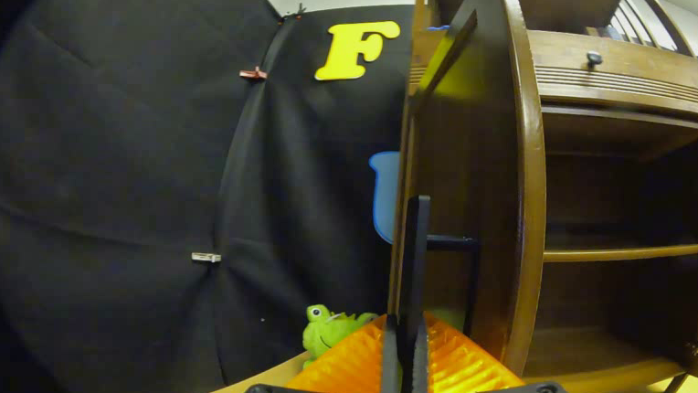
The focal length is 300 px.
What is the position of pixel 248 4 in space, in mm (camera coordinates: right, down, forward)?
(-453, -852, 887)

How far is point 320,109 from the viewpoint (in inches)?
37.53

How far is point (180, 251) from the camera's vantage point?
2.462 ft

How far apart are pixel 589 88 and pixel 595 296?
0.589 meters

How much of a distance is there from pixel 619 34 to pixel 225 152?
4.321ft

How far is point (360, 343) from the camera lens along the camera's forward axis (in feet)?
0.358

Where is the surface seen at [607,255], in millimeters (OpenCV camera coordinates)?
(314, 91, 252)

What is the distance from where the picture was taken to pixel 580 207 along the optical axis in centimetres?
54.0

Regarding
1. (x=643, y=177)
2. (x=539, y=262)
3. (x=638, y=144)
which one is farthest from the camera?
(x=643, y=177)

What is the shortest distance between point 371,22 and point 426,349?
123.9 cm

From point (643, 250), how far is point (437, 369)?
1.234 feet

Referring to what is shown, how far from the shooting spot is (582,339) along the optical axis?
1.474 ft

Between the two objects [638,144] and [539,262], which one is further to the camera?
[638,144]

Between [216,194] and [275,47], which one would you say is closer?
[216,194]

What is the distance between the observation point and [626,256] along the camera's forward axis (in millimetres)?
239

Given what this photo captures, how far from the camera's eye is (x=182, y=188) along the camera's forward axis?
77.0cm

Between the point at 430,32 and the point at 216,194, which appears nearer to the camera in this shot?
the point at 430,32

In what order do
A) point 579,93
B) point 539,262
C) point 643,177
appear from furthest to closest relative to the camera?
point 643,177 > point 579,93 > point 539,262

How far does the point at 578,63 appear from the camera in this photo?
295mm

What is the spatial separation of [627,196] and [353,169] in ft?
2.584

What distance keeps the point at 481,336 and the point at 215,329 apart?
99.0 cm

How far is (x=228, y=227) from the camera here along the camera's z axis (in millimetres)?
900

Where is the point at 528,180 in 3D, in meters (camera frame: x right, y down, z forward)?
(0.077, -0.007, 0.109)
